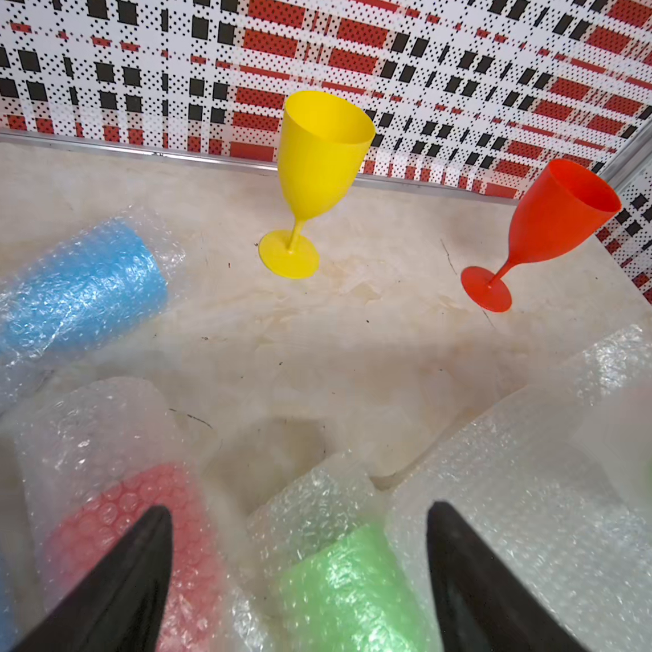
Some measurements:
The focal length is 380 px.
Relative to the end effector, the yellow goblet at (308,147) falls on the right.
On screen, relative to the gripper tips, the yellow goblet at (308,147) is higher.
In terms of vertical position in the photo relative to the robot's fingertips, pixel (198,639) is further down.
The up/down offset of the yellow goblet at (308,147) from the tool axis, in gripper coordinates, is 2 in up.
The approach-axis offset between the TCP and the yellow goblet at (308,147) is 11 in.
